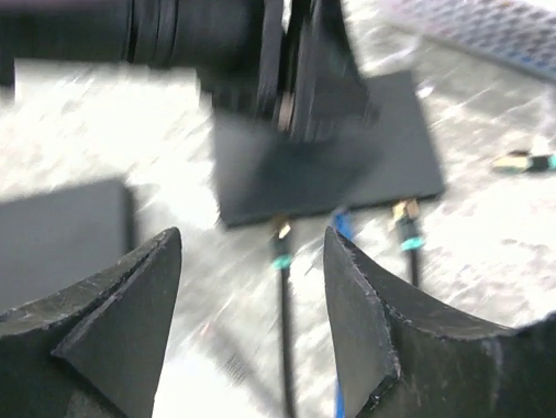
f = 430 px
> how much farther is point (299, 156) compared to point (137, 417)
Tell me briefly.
About 20.8 centimetres further away.
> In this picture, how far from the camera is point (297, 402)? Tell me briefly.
About 28.1 centimetres.
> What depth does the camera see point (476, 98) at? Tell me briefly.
It's 34.0 centimetres away.
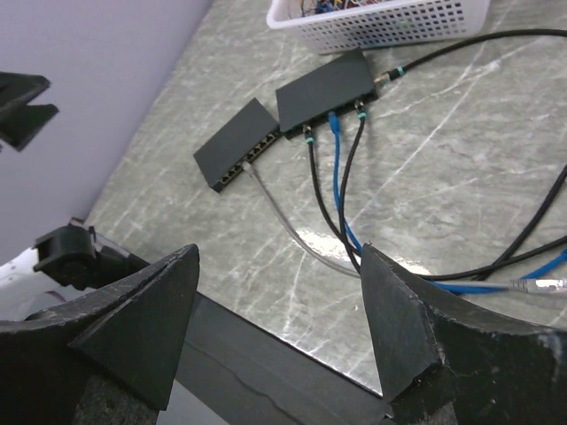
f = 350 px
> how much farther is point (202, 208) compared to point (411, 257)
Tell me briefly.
About 21.4 centimetres further away.
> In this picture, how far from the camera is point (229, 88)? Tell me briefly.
About 73.0 centimetres.
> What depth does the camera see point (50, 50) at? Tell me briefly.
It's 72.8 centimetres away.
